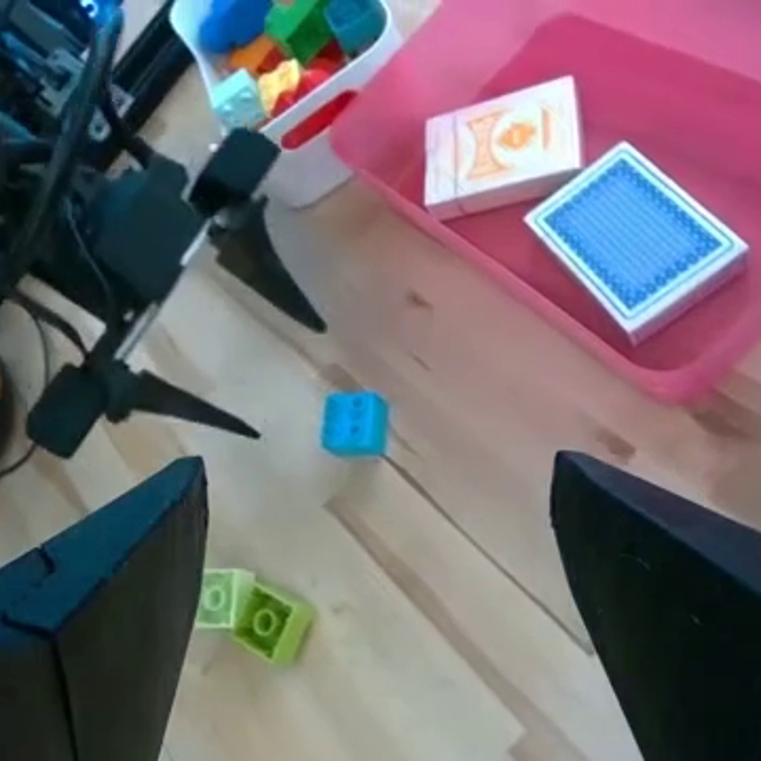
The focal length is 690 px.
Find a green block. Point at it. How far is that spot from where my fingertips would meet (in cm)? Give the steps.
Where the fingertips would meet: at (395, 492), depth ~ 10.9 cm
Green block: at (277, 616), depth ~ 37.2 cm
Forward = object depth - fingertip depth = 37.2 - 10.9 = 26.3 cm
Right of the fingertips ~ -3.8 cm
Down from the fingertips ~ 11.2 cm
Straight-line distance = sqrt(forward**2 + right**2 + down**2) = sqrt(26.3**2 + (-3.8)**2 + 11.2**2) = 28.8 cm
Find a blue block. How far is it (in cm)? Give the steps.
Location: (358, 409)
Edges: (324, 423), (387, 423)
Apparent span = 387 - 324 = 63 px
Real span ~ 3.6 cm
Distance from the camera = focal length * real span / apparent span = 690 * 3.6 / 63 = 39.4 cm
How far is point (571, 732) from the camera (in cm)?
30.1
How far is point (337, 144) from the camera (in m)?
0.419
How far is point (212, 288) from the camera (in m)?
0.515
